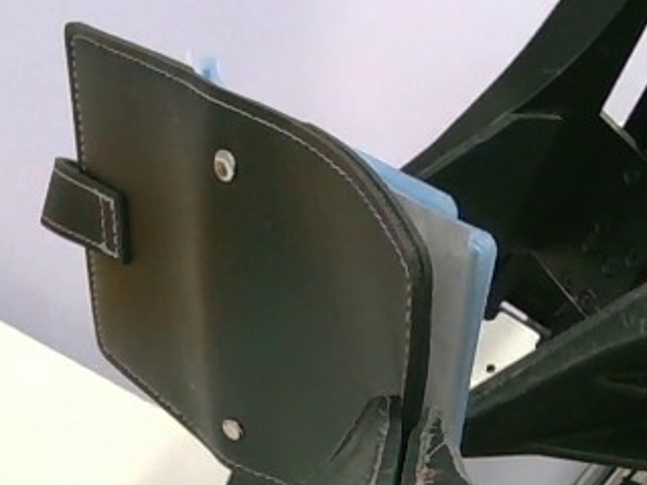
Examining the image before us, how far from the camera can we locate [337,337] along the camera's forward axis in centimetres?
16.0

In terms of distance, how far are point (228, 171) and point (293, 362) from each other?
42 mm

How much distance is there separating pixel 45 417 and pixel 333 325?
2.108ft

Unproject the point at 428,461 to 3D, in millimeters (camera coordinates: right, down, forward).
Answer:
(14, 30, 107)

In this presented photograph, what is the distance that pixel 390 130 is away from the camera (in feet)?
2.636

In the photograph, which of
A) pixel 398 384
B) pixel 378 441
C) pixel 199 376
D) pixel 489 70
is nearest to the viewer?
pixel 378 441

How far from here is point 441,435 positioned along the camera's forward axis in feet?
0.392

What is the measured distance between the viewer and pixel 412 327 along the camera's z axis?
13.9 cm

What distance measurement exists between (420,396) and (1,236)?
804mm

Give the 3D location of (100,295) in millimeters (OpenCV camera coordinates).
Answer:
(-57, 14, 217)

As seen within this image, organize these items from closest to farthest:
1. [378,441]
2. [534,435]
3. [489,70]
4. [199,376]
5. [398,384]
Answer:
1. [378,441]
2. [398,384]
3. [534,435]
4. [199,376]
5. [489,70]

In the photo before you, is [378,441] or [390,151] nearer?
[378,441]

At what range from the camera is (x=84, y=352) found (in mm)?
883

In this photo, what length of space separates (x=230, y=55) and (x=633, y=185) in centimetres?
63.9

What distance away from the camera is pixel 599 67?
0.205 m

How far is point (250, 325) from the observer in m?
0.179

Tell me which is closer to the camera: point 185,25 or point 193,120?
point 193,120

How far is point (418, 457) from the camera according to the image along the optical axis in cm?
10.9

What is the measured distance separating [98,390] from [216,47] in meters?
0.355

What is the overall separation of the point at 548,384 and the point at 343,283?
0.161 feet

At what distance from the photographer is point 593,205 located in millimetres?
226

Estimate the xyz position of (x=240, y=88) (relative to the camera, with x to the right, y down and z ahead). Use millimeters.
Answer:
(-77, -147, 813)

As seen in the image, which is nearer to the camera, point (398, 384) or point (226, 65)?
point (398, 384)
